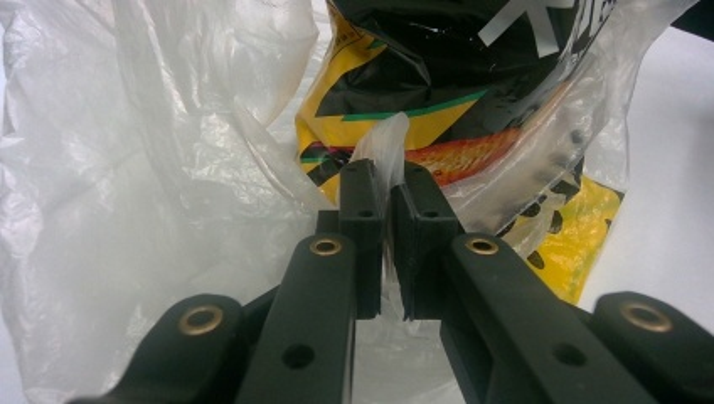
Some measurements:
The spot at pixel (453, 100) sits 123 mm from the camera.
The spot at pixel (312, 137) lies at a distance from the spot at pixel (649, 159) of about 263 mm.
From where the picture was taken, the spot at pixel (671, 172) is about 263 mm away.
The distance from the camera to the spot at pixel (404, 24) is 112 mm.
Between the spot at pixel (654, 280) and the spot at pixel (674, 54), the one that lies farther from the camera is the spot at pixel (674, 54).
Between the spot at pixel (649, 159) and the spot at pixel (312, 137), the one closer to the camera is the spot at pixel (312, 137).
The estimated distance from the spot at pixel (674, 54) to the spot at pixel (453, 100) is 512 mm.
